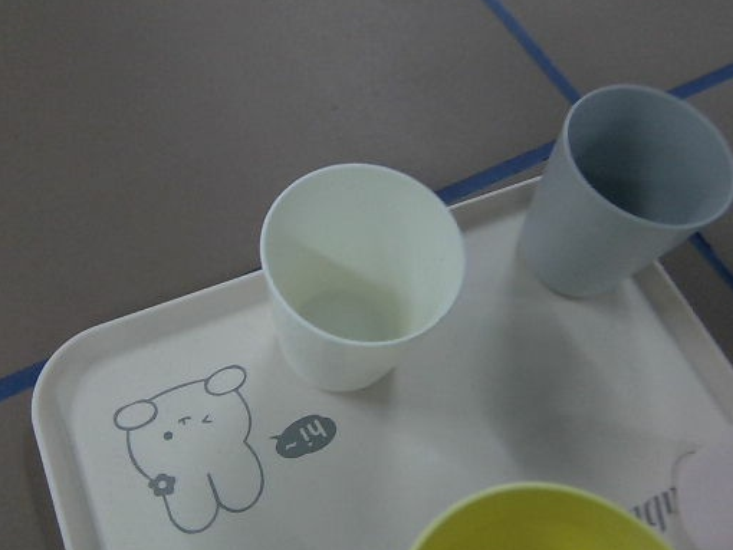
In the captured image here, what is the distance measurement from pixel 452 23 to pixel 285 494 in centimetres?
31.5

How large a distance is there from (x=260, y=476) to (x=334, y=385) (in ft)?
0.162

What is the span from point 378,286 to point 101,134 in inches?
6.88

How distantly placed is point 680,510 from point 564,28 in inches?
12.21

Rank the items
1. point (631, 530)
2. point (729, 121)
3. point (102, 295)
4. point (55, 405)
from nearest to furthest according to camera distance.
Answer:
point (631, 530) < point (55, 405) < point (102, 295) < point (729, 121)

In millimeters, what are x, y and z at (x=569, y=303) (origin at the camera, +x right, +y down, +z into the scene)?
(104, 15, 347)

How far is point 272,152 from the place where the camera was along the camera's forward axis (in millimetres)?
369

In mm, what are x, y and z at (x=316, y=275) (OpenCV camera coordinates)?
(-23, 0, 313)

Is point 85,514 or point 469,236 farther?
point 469,236

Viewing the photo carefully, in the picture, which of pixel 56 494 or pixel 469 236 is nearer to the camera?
pixel 56 494

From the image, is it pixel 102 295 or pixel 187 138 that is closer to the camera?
pixel 102 295

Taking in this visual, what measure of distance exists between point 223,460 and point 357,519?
6.2 cm

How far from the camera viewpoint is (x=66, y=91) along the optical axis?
0.369m

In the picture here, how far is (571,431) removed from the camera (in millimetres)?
316

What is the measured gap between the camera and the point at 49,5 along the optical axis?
397mm

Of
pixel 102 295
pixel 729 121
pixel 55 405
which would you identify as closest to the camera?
pixel 55 405

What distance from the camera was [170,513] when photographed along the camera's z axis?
0.271 m

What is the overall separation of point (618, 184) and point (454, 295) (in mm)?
150

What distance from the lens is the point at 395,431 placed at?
0.302 metres

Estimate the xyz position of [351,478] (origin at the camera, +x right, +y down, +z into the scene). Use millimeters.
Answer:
(-7, 89, 289)

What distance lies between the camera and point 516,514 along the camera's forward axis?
0.689 feet

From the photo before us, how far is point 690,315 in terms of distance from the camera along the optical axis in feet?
1.126

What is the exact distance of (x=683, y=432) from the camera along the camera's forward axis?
0.324m
